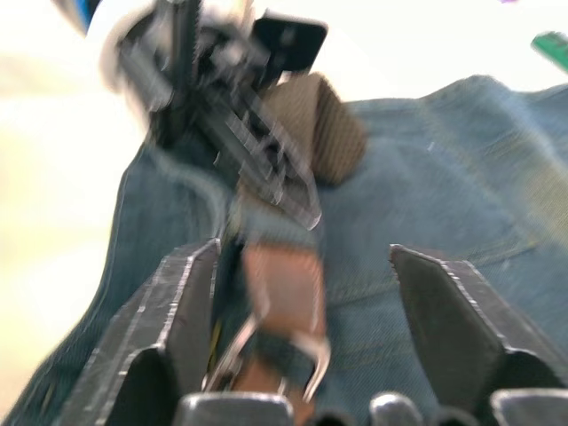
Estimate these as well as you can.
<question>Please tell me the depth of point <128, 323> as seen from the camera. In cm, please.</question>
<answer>6.2 cm</answer>
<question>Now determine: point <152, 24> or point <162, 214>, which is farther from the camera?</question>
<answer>point <162, 214></answer>
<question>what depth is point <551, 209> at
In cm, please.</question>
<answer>24.8 cm</answer>
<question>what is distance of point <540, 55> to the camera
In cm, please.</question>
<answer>43.3 cm</answer>
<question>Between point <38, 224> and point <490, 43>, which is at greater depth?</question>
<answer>point <490, 43></answer>
